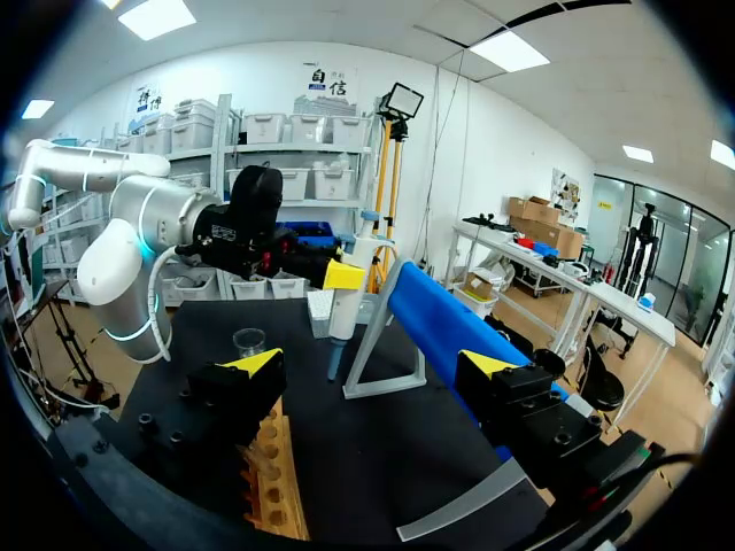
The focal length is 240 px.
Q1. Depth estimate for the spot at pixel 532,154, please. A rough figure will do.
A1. The spot at pixel 532,154 sits about 108 in away.

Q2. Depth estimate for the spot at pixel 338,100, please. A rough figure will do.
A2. The spot at pixel 338,100 sits about 75 in away.

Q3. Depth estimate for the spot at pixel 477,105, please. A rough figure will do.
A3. The spot at pixel 477,105 sits about 90 in away.

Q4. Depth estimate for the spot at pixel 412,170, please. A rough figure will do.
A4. The spot at pixel 412,170 sits about 93 in away.

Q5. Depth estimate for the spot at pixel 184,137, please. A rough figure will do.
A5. The spot at pixel 184,137 sits about 48 in away.

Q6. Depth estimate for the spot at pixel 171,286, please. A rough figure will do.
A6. The spot at pixel 171,286 sits about 60 in away.

